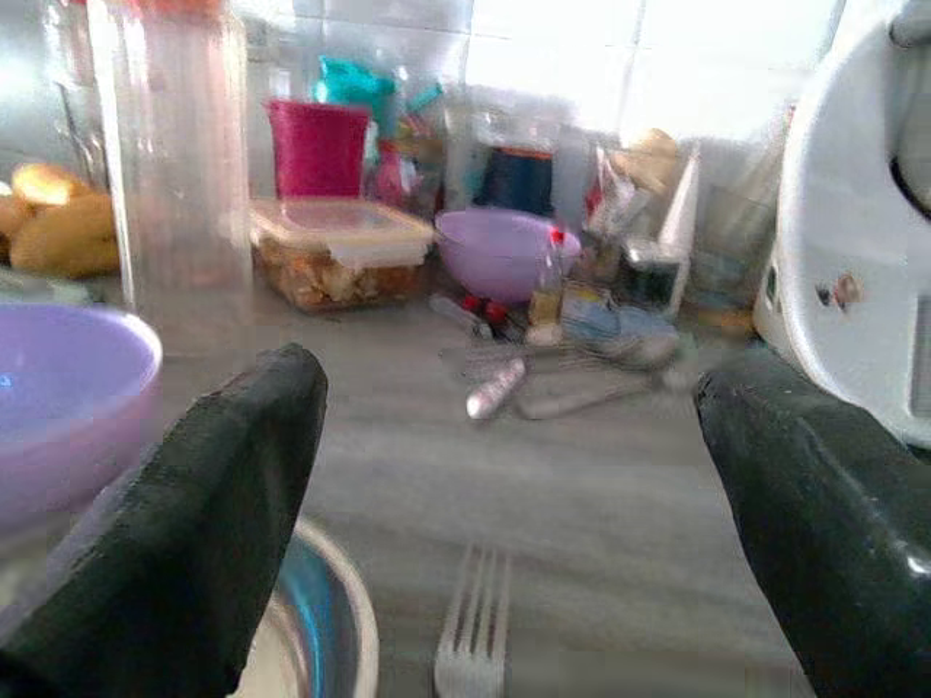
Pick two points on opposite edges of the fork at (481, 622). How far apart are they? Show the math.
Physical size ~ 2.3 cm
Edge pixels: (443, 621), (507, 624)
Size in pixels = sqrt((507 - 443)**2 + (624 - 621)**2) = 64 px
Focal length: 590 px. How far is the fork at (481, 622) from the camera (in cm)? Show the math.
Distance = focal length * physical size / size in pixels = 590 * 2.3 / 64 = 21.2 cm
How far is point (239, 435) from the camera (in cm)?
6.8
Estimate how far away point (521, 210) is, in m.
0.649
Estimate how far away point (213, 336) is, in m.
0.384
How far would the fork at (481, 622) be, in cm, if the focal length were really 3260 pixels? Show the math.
Distance = focal length * physical size / size in pixels = 3260 * 2.3 / 64 = 117.2 cm
